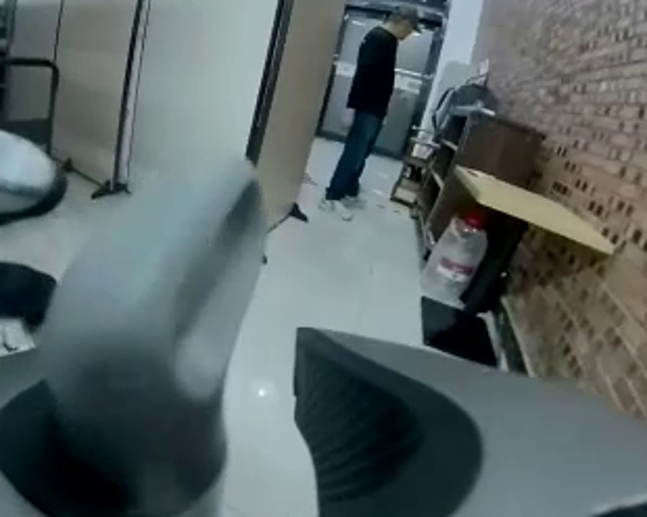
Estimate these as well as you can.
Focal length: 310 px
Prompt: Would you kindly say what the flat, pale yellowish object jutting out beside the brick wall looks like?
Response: It looks like a flat board or tabletop.

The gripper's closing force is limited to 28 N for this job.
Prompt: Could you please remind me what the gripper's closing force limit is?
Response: The closing force is limited to 28 N.

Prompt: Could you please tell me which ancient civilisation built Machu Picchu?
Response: The Inca

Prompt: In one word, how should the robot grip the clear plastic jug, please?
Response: Gently

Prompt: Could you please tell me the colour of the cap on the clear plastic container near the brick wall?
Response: Red

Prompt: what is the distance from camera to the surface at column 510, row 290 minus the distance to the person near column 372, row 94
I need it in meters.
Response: -0.30 m.

